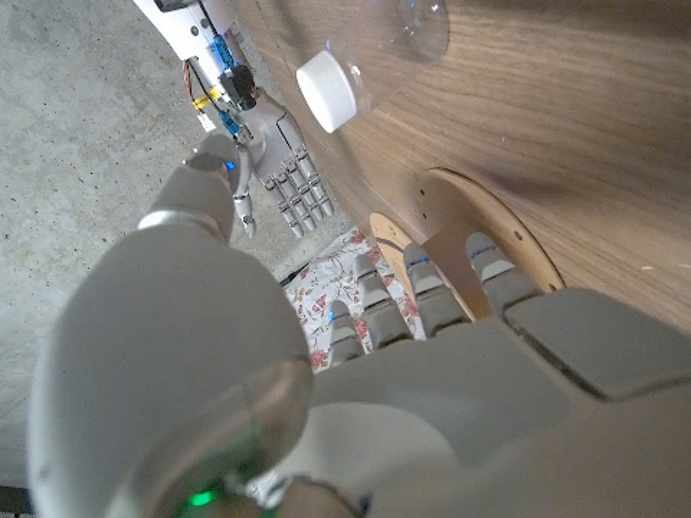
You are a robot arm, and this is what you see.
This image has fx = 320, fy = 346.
(1) What is the depth value of the surface at (35,269)? Roughly is fine.
Solution: 77 cm
(2) Compared with the surface at (294,216), is the surface at (606,205) closer to the camera? Yes or no?
Solution: yes
(3) Please tell me the depth of the surface at (120,202) as seen from the camera. Roughly is fine.
Solution: 78 cm
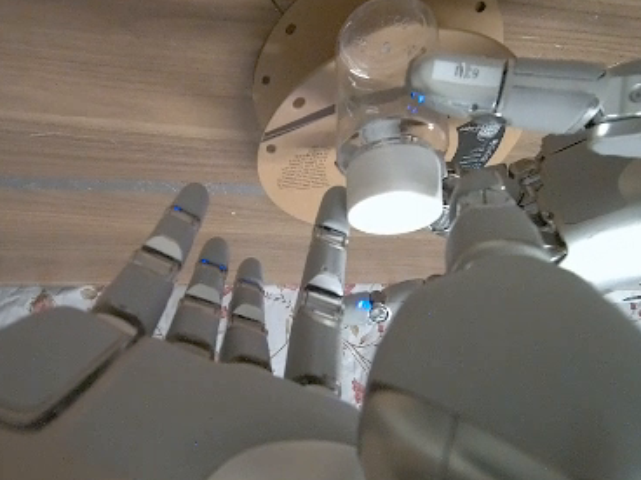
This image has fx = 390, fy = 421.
(4) What is the depth value of the surface at (2,143)? Roughly is fine.
Solution: 32 cm
(5) Compared with the surface at (279,244), is the surface at (633,6) closer to the camera? Yes or no?
Solution: yes
(6) Please tell me the depth of the surface at (293,75) as seen from the camera. Roughly is fine.
Solution: 31 cm
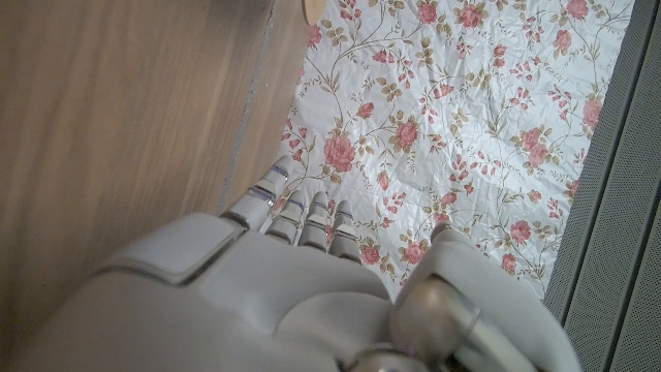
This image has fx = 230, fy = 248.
(7) What is the depth value of the surface at (437,102)? Roughly is fine.
Solution: 59 cm
(8) Please tell me the depth of the surface at (533,38) as seen from the camera. Roughly is fine.
Solution: 61 cm
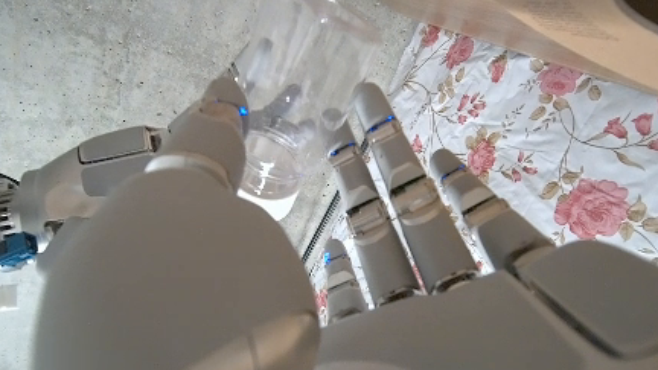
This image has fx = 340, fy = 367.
(9) What is the depth value of the surface at (509,188)? Roughly is fine.
Solution: 57 cm
(10) Please tell me the depth of the surface at (185,37) as seen from the camera. Roughly is fine.
Solution: 68 cm
